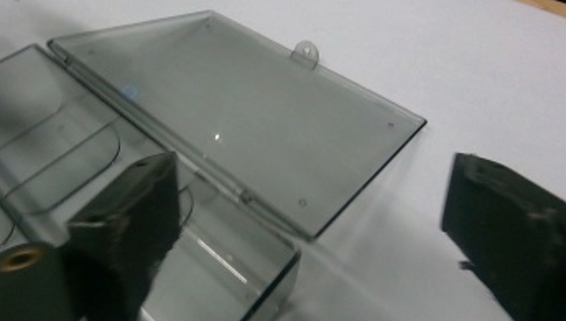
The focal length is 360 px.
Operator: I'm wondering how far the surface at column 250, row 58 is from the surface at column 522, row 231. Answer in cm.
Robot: 21.3
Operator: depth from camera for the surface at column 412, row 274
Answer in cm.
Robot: 16.3
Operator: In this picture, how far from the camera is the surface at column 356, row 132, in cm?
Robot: 21.3
